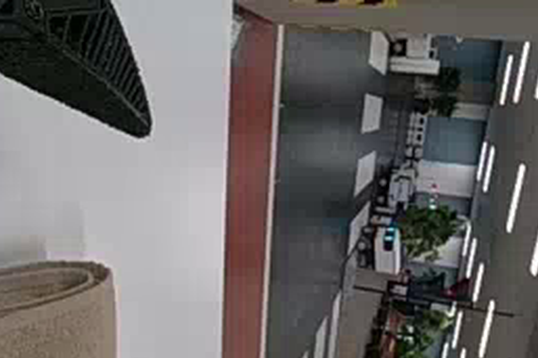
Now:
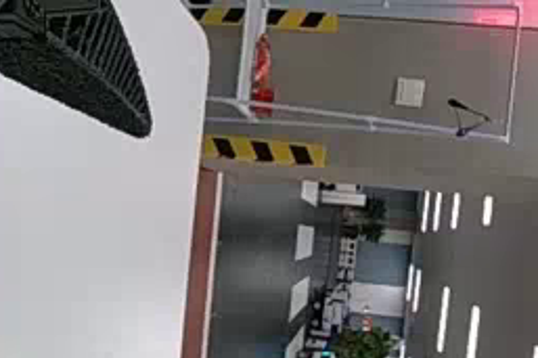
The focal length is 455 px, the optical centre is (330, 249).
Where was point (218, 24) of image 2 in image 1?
out of view
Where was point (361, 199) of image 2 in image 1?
[434, 67]
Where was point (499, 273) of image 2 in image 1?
out of view
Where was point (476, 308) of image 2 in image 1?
out of view
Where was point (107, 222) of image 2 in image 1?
out of view
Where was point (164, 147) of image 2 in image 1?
out of view
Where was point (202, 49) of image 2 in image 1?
out of view
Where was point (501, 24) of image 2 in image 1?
out of view
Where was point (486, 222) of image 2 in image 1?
out of view
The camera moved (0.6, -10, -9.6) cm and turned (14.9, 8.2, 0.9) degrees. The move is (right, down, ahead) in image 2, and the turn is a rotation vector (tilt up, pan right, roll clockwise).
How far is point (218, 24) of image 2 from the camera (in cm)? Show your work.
In image 1: out of view, so can't triangulate
Depth ~ 216.1 cm
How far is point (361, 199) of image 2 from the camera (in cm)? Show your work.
In image 1: (434, 67)
Lens distortion: small
Without the rotation = (434, 67) rotated by (-14.9, -8.2, -0.9) degrees = (361, 195)
Shift in y = 195 - 199 = -4 px, too small to triangulate
Depth ~ 937.6 cm
